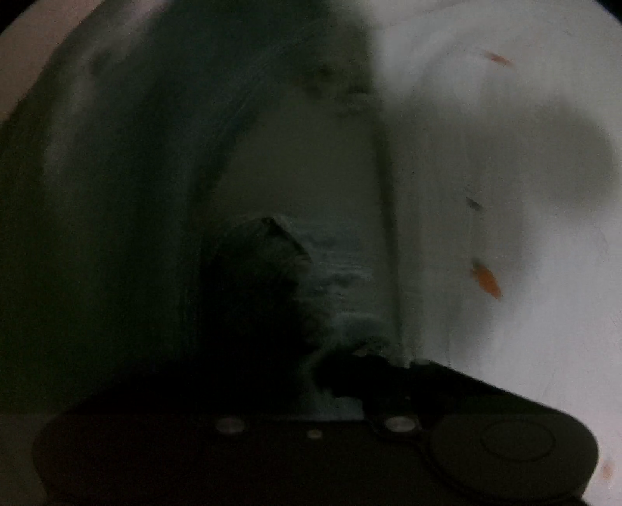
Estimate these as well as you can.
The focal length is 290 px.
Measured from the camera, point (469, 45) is 14.8 in away.
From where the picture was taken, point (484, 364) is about 12.9 in away.
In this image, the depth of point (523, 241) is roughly 12.7 in.
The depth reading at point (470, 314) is 13.6 in.
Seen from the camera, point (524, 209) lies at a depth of 12.8 in.
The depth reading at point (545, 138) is 12.3 in.
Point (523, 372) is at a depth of 11.8 in.
